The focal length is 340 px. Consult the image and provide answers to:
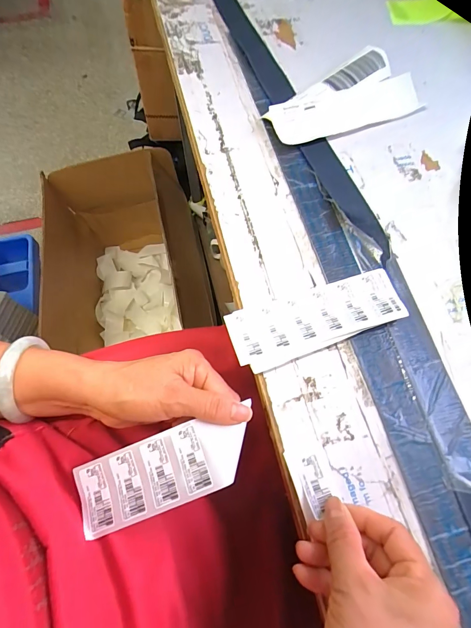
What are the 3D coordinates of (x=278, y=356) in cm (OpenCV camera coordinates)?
(3.8, 3.8, 29.9)

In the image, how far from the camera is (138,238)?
3.826 ft

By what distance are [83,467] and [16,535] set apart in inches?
2.16

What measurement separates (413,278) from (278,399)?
0.19 meters

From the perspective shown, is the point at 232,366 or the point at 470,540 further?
the point at 232,366

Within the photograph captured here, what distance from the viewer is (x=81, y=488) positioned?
255 millimetres

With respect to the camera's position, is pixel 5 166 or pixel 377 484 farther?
pixel 5 166

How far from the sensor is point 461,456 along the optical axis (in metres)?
0.28

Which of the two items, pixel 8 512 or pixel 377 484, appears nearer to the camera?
pixel 8 512

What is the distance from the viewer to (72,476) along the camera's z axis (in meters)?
0.26

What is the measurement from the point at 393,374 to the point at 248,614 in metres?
0.26

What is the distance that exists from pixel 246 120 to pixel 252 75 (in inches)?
4.21

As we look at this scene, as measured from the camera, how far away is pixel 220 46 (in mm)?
489

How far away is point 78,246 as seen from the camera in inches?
40.10

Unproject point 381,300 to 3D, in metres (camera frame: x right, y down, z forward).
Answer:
(0.137, -0.012, 0.318)

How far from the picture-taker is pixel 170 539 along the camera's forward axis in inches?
10.75

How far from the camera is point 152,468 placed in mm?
250

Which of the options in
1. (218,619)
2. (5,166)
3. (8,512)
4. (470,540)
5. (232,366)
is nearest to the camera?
(8,512)

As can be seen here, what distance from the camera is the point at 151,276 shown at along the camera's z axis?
113.2cm

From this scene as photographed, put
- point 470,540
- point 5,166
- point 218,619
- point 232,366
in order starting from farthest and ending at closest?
point 5,166, point 232,366, point 218,619, point 470,540

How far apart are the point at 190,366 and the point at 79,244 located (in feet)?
2.98

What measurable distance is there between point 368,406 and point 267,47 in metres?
0.53

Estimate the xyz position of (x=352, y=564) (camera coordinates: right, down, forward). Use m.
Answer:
(0.073, 0.155, 0.209)
